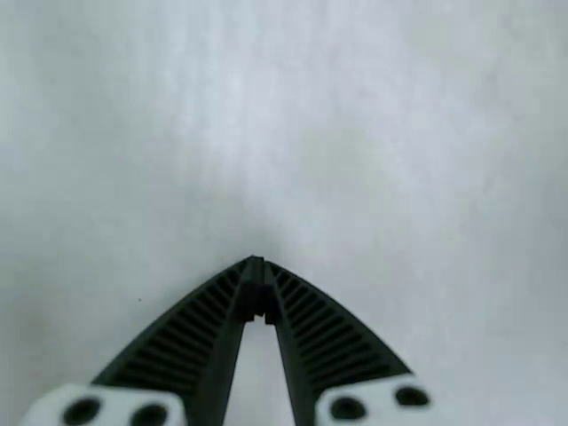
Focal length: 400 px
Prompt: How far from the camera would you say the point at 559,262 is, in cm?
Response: ~11.9 centimetres

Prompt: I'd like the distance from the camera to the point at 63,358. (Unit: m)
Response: ~0.141 metres

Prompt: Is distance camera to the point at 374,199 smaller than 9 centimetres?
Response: no

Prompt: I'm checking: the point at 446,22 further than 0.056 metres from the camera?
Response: yes

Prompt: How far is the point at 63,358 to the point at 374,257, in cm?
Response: ~11.3 centimetres

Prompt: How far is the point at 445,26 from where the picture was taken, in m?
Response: ~0.116 metres

